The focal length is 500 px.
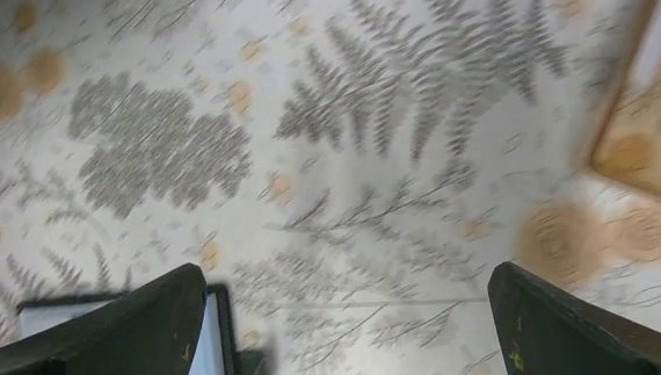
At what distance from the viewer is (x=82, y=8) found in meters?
0.327

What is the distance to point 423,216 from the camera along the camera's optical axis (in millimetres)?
267

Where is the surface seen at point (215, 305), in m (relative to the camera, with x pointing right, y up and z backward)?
(-0.068, -0.070, -0.296)

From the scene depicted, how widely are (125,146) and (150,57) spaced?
0.057 m

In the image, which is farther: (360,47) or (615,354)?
(360,47)

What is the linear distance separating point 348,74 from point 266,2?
0.065 meters

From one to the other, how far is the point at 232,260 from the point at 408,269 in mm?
105

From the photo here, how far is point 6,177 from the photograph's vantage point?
13.60 inches

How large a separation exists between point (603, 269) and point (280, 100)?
0.194 metres

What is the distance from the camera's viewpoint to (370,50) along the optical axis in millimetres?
275

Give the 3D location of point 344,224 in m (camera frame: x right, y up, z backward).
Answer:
(0.008, -0.021, -0.279)

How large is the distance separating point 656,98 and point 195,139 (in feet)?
0.813

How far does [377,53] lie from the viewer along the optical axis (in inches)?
10.79

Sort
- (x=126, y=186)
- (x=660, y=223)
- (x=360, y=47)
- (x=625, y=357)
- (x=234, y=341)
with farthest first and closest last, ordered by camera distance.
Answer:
(x=126, y=186)
(x=234, y=341)
(x=360, y=47)
(x=660, y=223)
(x=625, y=357)

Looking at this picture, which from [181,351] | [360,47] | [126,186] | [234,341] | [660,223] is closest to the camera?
[181,351]

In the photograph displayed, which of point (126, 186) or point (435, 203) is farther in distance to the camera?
point (126, 186)

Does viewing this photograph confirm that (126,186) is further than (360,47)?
Yes

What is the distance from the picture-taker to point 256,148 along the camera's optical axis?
29.4 centimetres

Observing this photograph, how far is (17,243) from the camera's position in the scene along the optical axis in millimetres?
343

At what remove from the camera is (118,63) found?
1.049 ft

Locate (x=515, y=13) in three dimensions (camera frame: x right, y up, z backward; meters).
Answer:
(0.094, 0.088, -0.254)

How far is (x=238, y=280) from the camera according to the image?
0.297 meters

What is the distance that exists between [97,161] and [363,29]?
7.33 inches
